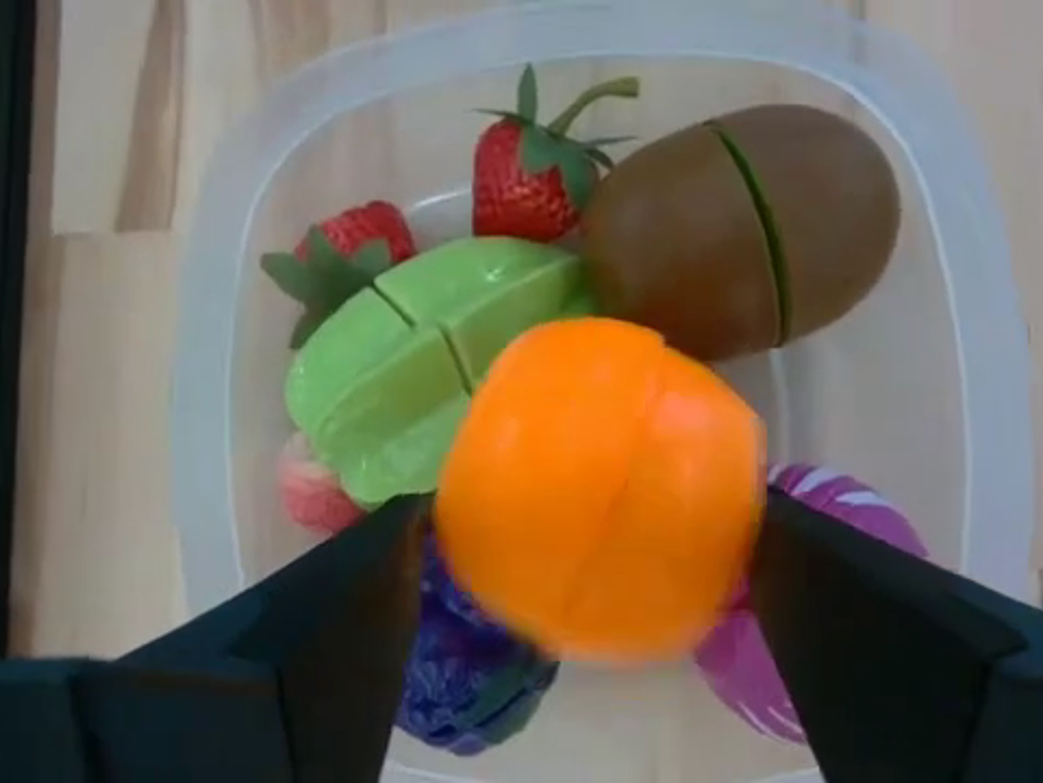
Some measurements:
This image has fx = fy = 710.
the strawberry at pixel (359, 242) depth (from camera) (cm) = 16.7
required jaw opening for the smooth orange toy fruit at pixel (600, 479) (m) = 0.043
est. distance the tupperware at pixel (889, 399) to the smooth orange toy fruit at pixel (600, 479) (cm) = 12.4
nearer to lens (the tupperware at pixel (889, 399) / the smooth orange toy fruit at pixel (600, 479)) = smooth orange toy fruit
